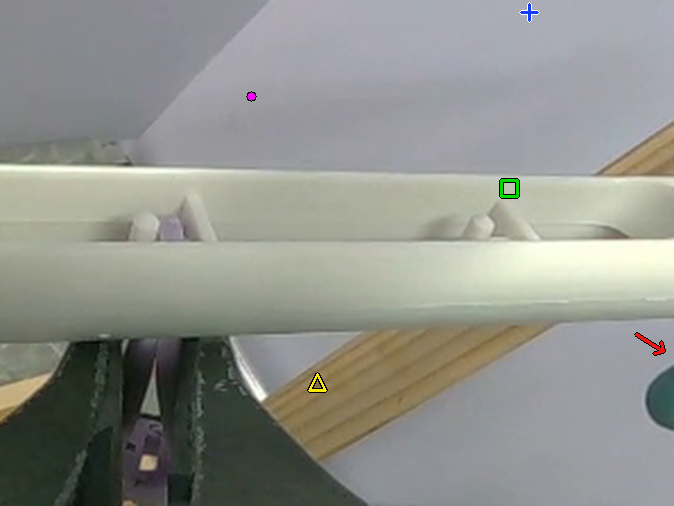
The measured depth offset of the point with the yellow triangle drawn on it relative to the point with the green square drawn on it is 351 millimetres.
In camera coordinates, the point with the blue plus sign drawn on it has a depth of 709 millimetres.
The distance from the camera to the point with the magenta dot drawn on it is 838 millimetres.
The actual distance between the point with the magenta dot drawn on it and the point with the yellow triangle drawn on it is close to 414 millimetres.
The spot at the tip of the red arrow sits 712 millimetres from the camera.
